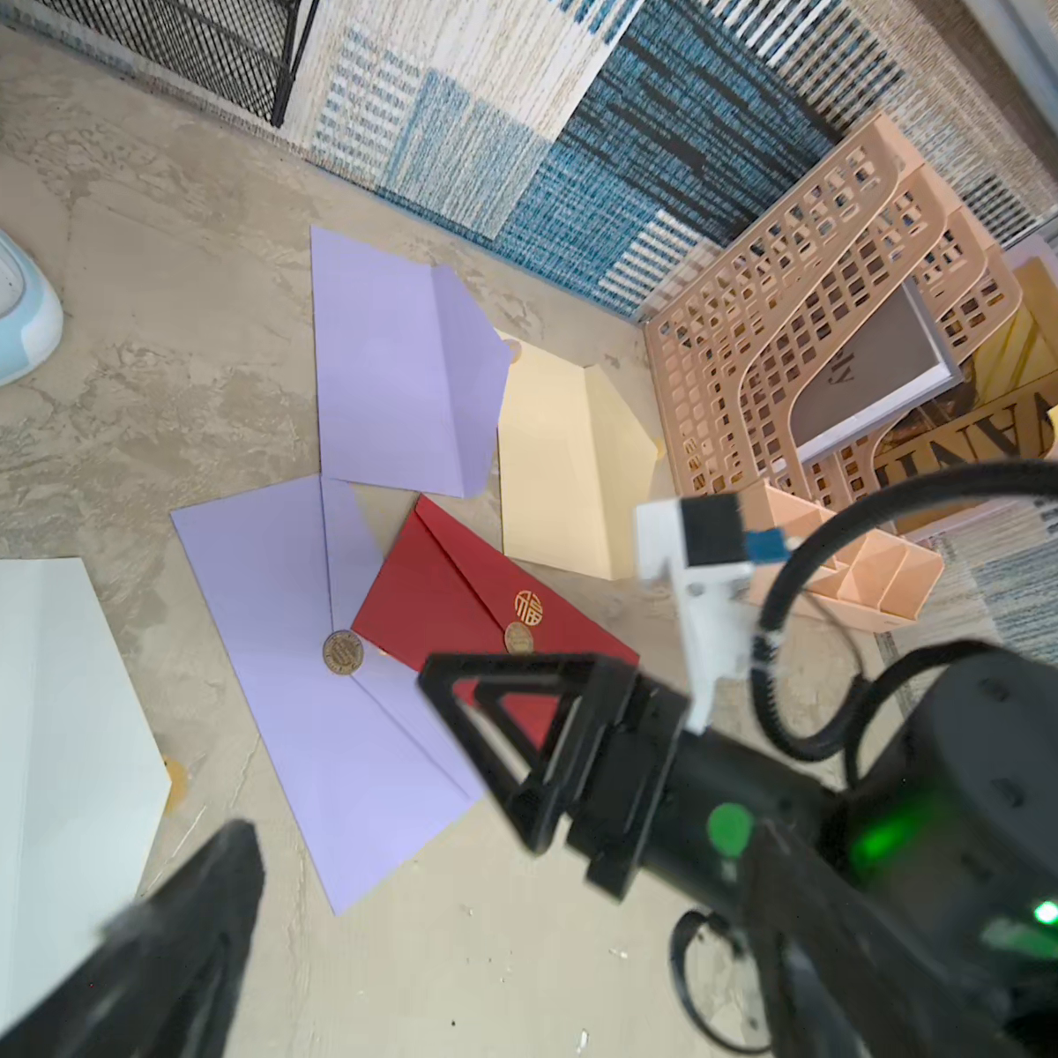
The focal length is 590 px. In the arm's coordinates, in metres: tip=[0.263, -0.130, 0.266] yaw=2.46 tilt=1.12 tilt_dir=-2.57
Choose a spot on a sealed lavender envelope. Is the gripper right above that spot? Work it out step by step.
Sealed lavender envelope: pixel (286, 643)
Going straight down, the gripper lands at: (216, 888)
Error right in the picture ≈ 0.010 m
Error up in the picture ≈ 0.112 m
Picture right, in the arm's axes = (cos(yaw), sin(yaw)) = (cos(2.46), sin(2.46)) = (-0.777, 0.630)
Picture up, in the arm's axes = (-sin(yaw), cos(yaw)) = (-0.630, -0.777)
Move = error right * picture right + error up * picture up = 0.010 * (-0.777, 0.630) + 0.112 * (-0.630, -0.777) = (-0.078, -0.081) m
New position = tip + move = (0.263, -0.130) + (-0.078, -0.081) = (0.185, -0.211) m
Distance to move = sqrt((-0.078)^2 + (-0.081)^2) = 0.112 m
Lined up (within 0.02 m)? 0.112 >= 0.02, so no
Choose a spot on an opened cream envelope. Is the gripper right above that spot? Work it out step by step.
Opened cream envelope: pixel (562, 475)
Going straight down, the gripper lands at: (216, 888)
Error right in the picture ≈ 0.211 m
Error up in the picture ≈ 0.294 m
Picture right, in the arm's axes = (cos(yaw), sin(yaw)) = (cos(2.46), sin(2.46)) = (-0.777, 0.630)
Picture up, in the arm's axes = (-sin(yaw), cos(yaw)) = (-0.630, -0.777)
Move = error right * picture right + error up * picture up = 0.211 * (-0.777, 0.630) + 0.294 * (-0.630, -0.777) = (-0.349, -0.096) m
New position = tip + move = (0.263, -0.130) + (-0.349, -0.096) = (-0.086, -0.226) m
Distance to move = sqrt((-0.349)^2 + (-0.096)^2) = 0.362 m
Lined up (within 0.02 m)? 0.362 >= 0.02, so no
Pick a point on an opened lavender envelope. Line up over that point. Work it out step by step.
Opened lavender envelope: pixel (398, 367)
Going straight down, the gripper lands at: (216, 888)
Error right in the picture ≈ 0.052 m
Error up in the picture ≈ 0.329 m
Picture right, in the arm's axes = (cos(yaw), sin(yaw)) = (cos(2.46), sin(2.46)) = (-0.777, 0.630)
Picture up, in the arm's axes = (-sin(yaw), cos(yaw)) = (-0.630, -0.777)
Move = error right * picture right + error up * picture up = 0.052 * (-0.777, 0.630) + 0.329 * (-0.630, -0.777) = (-0.248, -0.223) m
New position = tip + move = (0.263, -0.130) + (-0.248, -0.223) = (0.015, -0.353) m
Distance to move = sqrt((-0.248)^2 + (-0.223)^2) = 0.334 m
Lined up to begin with (within 0.02 m)? 0.334 >= 0.02, so no
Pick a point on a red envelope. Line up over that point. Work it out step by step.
Red envelope: pixel (472, 594)
Going straight down, the gripper lands at: (216, 888)
Error right in the picture ≈ 0.126 m
Error up in the picture ≈ 0.167 m
Picture right, in the arm's axes = (cos(yaw), sin(yaw)) = (cos(2.46), sin(2.46)) = (-0.777, 0.630)
Picture up, in the arm's axes = (-sin(yaw), cos(yaw)) = (-0.630, -0.777)
Move = error right * picture right + error up * picture up = 0.126 * (-0.777, 0.630) + 0.167 * (-0.630, -0.777) = (-0.203, -0.050) m
New position = tip + move = (0.263, -0.130) + (-0.203, -0.050) = (0.060, -0.180) m
Distance to move = sqrt((-0.203)^2 + (-0.050)^2) = 0.209 m
Lined up to begin with (within 0.02 m)? 0.209 >= 0.02, so no
